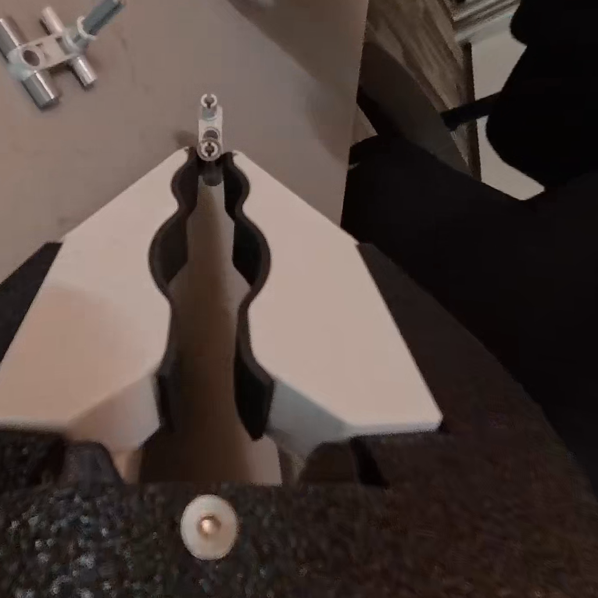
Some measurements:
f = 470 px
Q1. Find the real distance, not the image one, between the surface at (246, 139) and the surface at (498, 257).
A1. I get 133 mm.

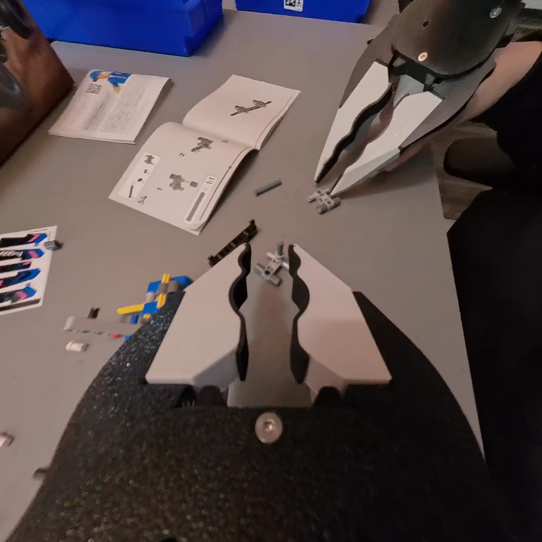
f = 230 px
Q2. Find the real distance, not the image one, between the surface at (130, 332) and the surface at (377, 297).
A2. I get 187 mm.

